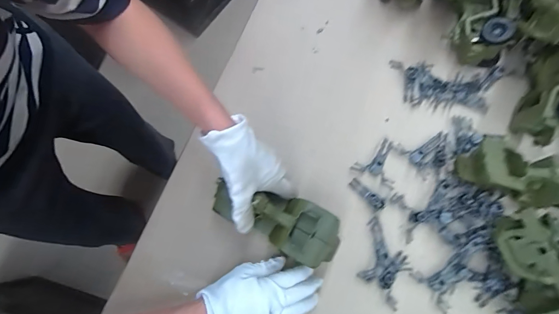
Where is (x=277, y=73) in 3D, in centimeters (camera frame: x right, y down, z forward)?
(-0.4, -14.8, 55.4)

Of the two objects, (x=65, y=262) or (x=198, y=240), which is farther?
(x=65, y=262)

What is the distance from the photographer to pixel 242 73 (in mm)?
542

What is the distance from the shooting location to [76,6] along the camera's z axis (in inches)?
11.76

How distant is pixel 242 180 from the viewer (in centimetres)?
38.8

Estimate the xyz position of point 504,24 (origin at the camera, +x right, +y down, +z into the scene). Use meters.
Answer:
(0.353, -0.207, 0.492)

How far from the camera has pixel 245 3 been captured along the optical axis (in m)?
1.373

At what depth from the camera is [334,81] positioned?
56.4 centimetres

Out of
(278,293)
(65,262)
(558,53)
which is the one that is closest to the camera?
(278,293)

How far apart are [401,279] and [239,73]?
1.385 ft

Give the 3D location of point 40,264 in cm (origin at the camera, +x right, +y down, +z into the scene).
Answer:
(-79.6, 35.7, 104.5)

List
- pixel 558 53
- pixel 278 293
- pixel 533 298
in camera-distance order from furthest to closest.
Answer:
pixel 558 53 > pixel 533 298 > pixel 278 293

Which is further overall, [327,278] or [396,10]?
[396,10]

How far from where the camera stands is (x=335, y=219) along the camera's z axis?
1.434 feet

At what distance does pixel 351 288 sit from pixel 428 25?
480 mm

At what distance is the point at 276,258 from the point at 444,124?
363mm

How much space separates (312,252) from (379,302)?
142 millimetres

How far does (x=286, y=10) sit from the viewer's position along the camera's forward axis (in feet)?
1.885

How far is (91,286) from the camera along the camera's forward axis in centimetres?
105.0

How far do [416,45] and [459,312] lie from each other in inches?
17.54

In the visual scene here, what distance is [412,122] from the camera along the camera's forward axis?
1.777 ft

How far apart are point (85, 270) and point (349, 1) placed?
3.768 ft
